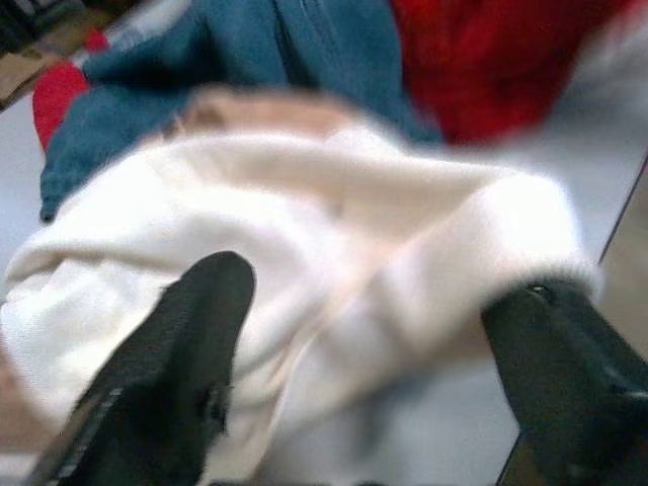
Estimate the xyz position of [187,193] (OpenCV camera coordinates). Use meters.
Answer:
(-0.050, -0.018, 0.147)

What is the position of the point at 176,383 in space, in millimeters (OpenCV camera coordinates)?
(-23, 22, 63)

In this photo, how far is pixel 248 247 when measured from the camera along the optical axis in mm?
135

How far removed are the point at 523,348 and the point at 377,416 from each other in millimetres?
123

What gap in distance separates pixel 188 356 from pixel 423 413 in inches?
5.55

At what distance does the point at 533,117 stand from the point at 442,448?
0.639 feet

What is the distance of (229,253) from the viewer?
0.326 ft

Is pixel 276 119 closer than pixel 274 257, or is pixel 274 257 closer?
pixel 274 257

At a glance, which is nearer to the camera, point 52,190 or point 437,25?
point 437,25

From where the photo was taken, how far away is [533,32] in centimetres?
21.4

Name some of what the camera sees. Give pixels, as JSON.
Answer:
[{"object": "white cloth", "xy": [334, 253]}]

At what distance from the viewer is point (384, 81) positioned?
21.9 centimetres

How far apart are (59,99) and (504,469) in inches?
19.10

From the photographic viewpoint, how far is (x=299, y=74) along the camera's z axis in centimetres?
22.6

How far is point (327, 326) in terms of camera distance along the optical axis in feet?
0.41

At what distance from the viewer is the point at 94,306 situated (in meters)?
0.13

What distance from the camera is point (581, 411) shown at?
0.06 meters
